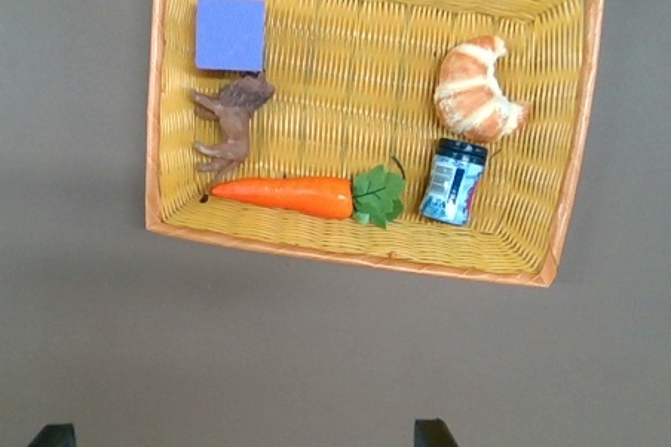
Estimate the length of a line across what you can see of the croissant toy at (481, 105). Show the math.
Actual size ≈ 9.4 cm
Edge pixels: (458, 46), (495, 140)
Apparent size = √((495 - 458)² + (140 - 46)²) = 101 px
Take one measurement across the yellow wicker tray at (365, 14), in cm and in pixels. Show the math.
Actual size ≈ 39.5 cm
Edge pixels: (150, 75), (586, 129)
Apparent size = √((586 - 150)² + (129 - 75)²) = 439 px
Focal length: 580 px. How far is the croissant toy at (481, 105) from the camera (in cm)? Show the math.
Distance from the camera = focal length × actual size / apparent size = 580 × 9.4 / 101 = 54.0 cm
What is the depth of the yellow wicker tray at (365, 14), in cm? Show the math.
Distance from the camera = focal length × actual size / apparent size = 580 × 39.5 / 439 = 52.2 cm
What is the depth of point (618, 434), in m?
0.634
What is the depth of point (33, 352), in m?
0.637
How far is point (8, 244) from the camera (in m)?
0.616
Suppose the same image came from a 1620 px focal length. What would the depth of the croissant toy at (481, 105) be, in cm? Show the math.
Distance from the camera = focal length × actual size / apparent size = 1620 × 9.4 / 101 = 150.8 cm
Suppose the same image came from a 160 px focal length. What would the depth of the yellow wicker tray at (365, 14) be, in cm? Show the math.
Distance from the camera = focal length × actual size / apparent size = 160 × 39.5 / 439 = 14.4 cm
